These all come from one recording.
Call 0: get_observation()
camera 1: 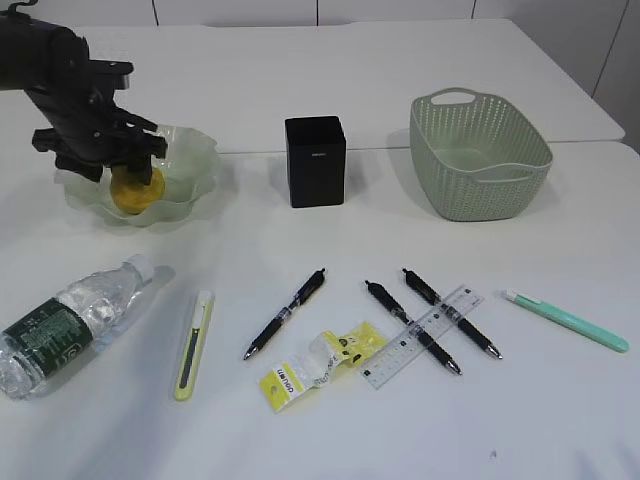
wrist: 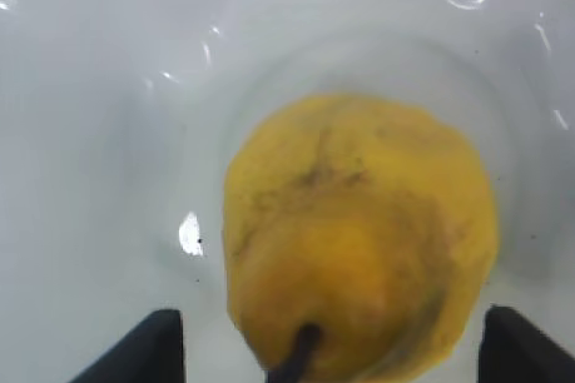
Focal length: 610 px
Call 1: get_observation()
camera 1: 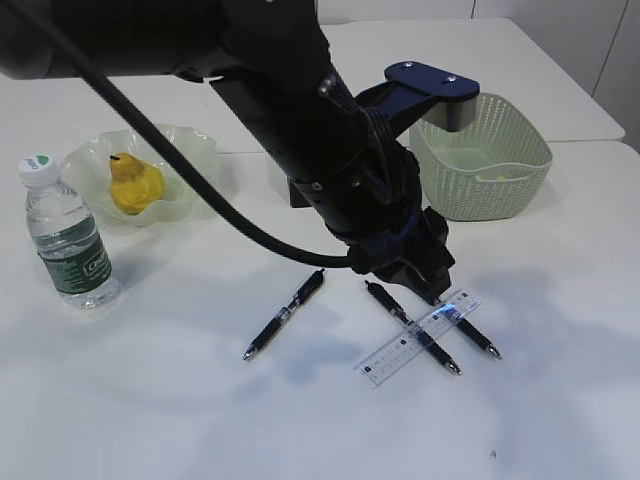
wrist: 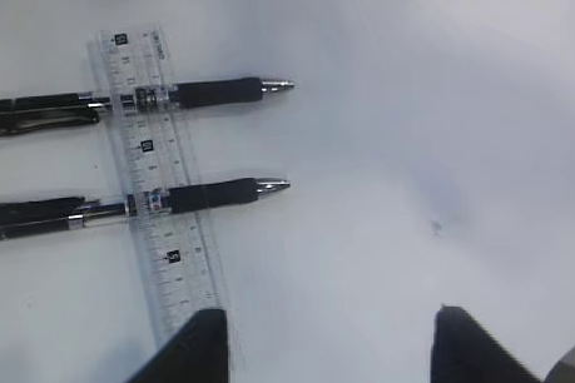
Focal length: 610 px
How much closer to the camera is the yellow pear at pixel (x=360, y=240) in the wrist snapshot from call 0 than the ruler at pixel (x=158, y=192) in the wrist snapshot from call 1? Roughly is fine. 165 mm
